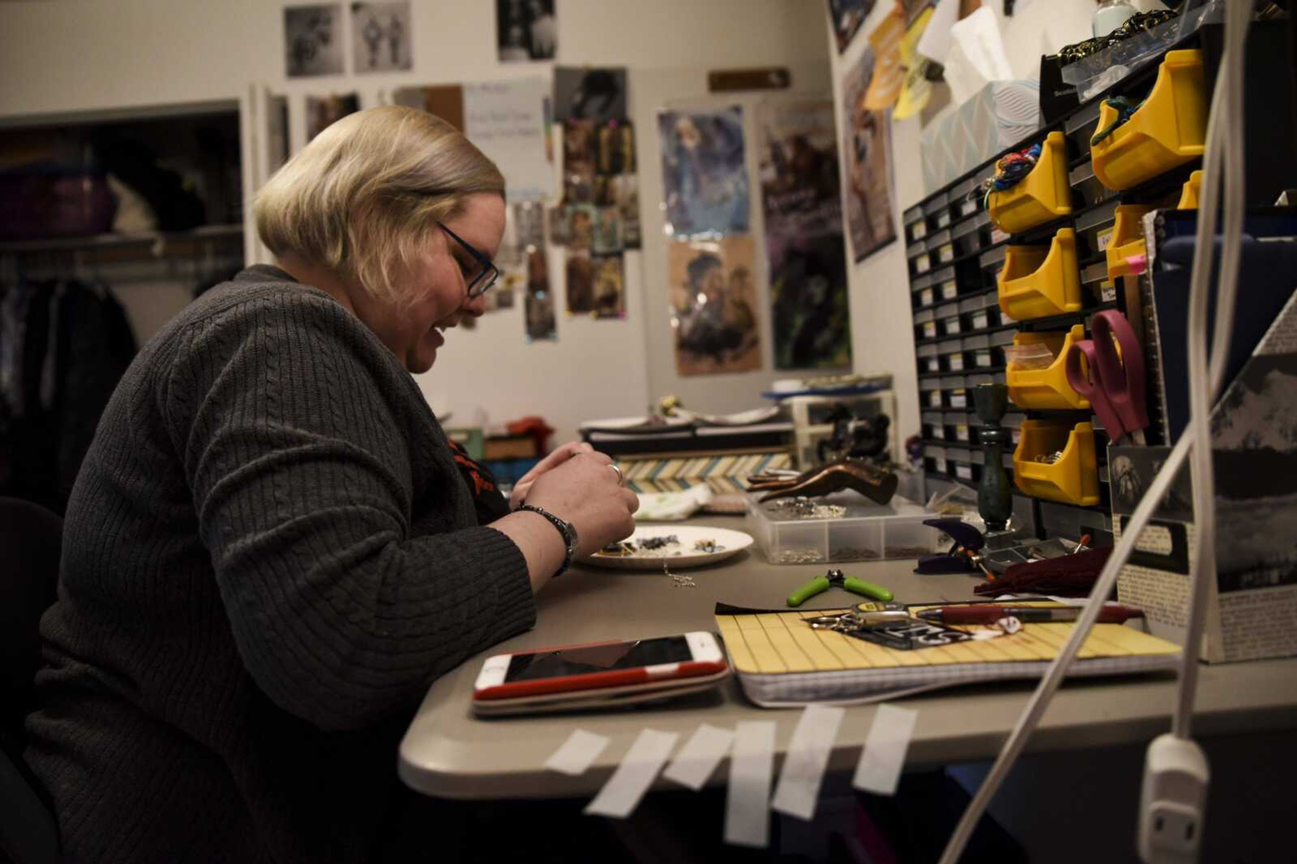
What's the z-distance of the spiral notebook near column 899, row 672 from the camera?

Its depth is about 593 mm.

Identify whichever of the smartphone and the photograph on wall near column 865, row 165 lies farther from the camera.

The photograph on wall is farther.

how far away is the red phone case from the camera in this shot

604 mm or so.

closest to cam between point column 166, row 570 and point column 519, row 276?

It's point column 166, row 570.

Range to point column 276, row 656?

It's about 656 mm away.

